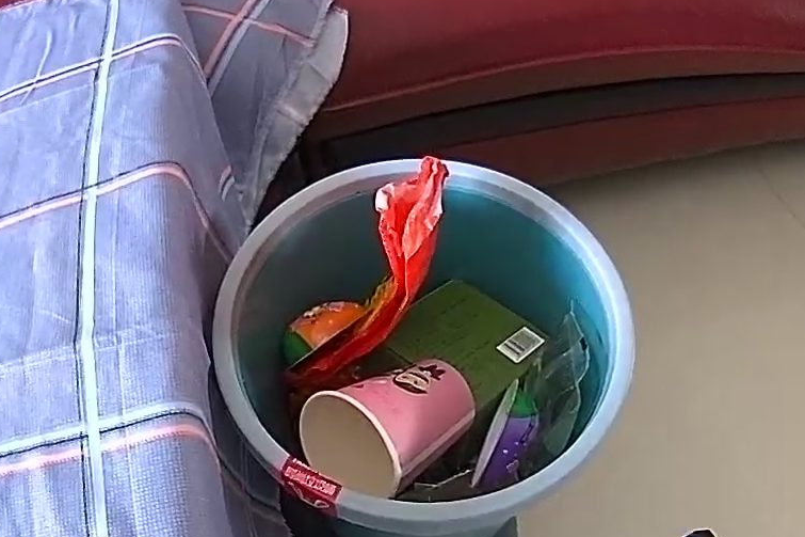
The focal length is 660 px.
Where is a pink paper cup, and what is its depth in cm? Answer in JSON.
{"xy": [402, 421], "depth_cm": 33.8}
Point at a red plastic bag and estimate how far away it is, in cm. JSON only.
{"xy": [407, 228], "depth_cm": 32.3}
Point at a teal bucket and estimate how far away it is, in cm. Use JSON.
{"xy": [583, 282], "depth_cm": 38.7}
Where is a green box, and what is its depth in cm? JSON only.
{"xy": [477, 325], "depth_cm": 44.5}
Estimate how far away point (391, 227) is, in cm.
32.4
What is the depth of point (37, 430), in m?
0.265
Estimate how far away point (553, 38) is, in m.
0.599
